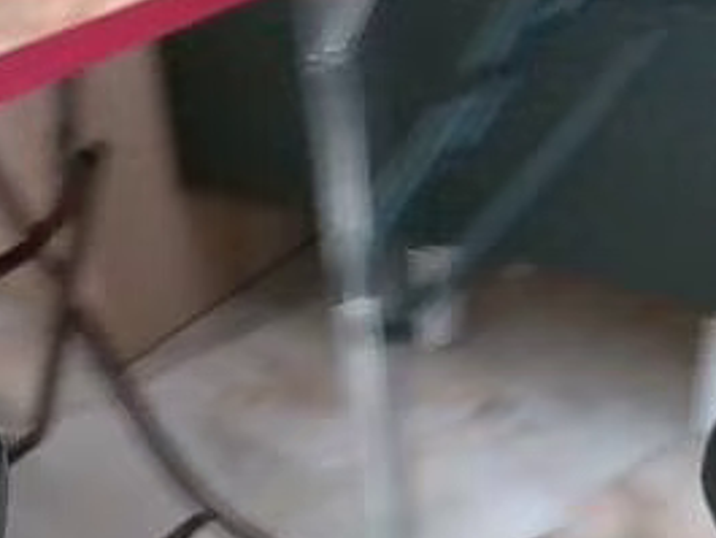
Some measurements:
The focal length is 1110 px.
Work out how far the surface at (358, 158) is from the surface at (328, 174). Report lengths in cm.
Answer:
Best guess: 2.3 centimetres.
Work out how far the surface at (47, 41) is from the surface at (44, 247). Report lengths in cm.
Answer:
Best guess: 46.0 centimetres.
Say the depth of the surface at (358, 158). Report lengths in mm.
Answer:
Looks like 610 millimetres.
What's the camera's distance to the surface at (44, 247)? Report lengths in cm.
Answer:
95.8 centimetres.
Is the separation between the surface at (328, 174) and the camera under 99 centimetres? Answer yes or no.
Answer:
yes
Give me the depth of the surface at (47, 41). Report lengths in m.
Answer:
The surface at (47, 41) sits about 0.525 metres away.
